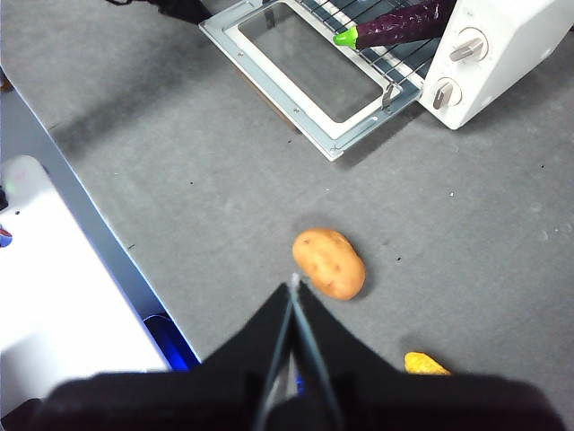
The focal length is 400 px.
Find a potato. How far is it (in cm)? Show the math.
Pixel: (324, 253)
Edge pixels: (306, 230), (355, 294)
Apparent size = sqrt((355 - 306)^2 + (294 - 230)^2) = 81 px
Real size: about 9.0 cm
Distance = focal length * real size / apparent size = 400 * 9.0 / 81 = 44.4 cm
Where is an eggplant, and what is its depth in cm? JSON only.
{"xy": [423, 21], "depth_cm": 48.5}
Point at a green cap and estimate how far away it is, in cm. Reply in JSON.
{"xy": [347, 38], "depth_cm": 50.1}
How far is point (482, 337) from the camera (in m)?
0.459
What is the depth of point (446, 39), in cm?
44.6
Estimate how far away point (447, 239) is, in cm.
50.3
